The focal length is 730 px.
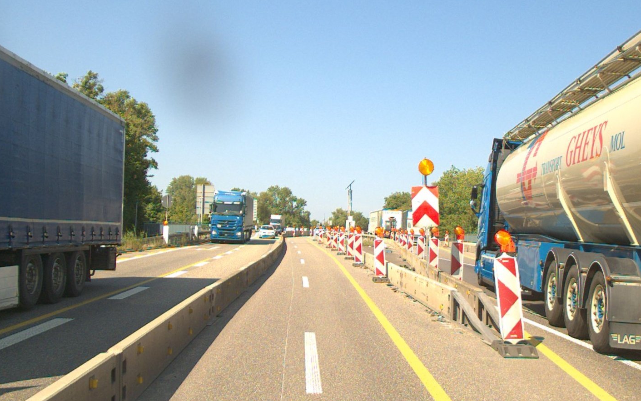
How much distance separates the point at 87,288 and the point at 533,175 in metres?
9.46

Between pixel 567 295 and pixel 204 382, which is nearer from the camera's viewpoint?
pixel 204 382

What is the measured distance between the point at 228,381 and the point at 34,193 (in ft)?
21.5

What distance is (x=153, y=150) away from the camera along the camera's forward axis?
52.5 meters

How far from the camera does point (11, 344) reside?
936 centimetres

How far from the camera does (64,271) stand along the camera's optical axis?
14226 mm

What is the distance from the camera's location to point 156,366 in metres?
7.11

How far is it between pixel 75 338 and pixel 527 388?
6055mm

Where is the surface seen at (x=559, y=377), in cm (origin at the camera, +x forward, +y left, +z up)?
(769, -253, -179)

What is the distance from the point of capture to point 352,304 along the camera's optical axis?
48.5 feet

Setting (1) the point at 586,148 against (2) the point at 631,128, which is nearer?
(2) the point at 631,128

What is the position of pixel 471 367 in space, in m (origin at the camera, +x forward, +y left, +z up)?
(8.30, -1.72, -1.81)

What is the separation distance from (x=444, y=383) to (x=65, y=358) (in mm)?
4330

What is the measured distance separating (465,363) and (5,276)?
23.3 ft

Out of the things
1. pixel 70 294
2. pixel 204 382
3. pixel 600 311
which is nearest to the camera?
pixel 204 382

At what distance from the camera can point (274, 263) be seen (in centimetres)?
2949

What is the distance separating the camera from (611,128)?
9.33 m

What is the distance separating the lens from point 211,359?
8.53 meters

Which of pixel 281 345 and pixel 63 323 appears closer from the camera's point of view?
pixel 281 345

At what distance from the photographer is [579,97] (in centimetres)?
1234

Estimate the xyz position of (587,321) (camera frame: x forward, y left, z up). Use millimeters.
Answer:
(9791, -3595, -1554)

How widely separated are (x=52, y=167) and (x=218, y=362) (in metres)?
6.63

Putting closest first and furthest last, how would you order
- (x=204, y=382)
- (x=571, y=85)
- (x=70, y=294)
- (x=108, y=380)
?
(x=108, y=380), (x=204, y=382), (x=571, y=85), (x=70, y=294)
